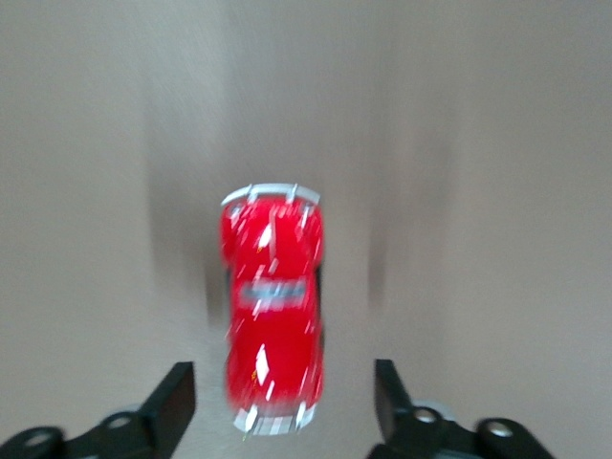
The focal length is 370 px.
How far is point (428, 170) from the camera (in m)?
0.183
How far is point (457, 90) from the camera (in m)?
0.179
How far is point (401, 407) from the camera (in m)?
0.116
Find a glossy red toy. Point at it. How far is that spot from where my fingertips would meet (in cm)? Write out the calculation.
Where the fingertips would meet: pixel (285, 373), depth: about 16.4 cm
Glossy red toy: pixel (271, 220), depth: about 14.4 cm
Ahead = object depth - fingertip depth = 14.4 - 16.4 = -2.0 cm
Right of the fingertips: about -0.4 cm
Down from the fingertips: about -6.7 cm
Distance = sqrt(ahead^2 + right^2 + down^2) = sqrt((-2.0)^2 + (-0.4)^2 + (-6.7)^2) = 7.0 cm
